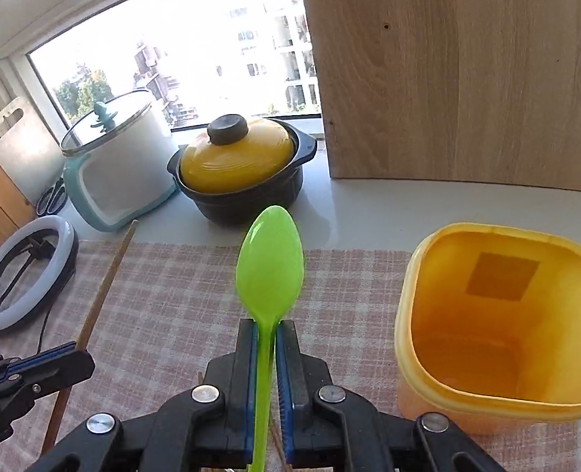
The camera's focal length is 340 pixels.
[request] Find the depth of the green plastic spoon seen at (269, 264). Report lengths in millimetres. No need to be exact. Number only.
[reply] 115
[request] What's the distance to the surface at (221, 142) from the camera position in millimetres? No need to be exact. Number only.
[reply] 380
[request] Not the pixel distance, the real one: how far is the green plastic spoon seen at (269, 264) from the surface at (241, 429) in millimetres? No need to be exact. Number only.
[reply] 59
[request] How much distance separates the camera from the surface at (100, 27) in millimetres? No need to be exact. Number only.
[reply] 443
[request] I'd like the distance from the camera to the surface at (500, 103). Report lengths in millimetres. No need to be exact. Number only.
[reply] 330
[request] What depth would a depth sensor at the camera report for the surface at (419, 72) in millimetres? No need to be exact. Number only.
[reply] 336
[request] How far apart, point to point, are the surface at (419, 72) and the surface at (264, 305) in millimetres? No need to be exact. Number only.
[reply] 347
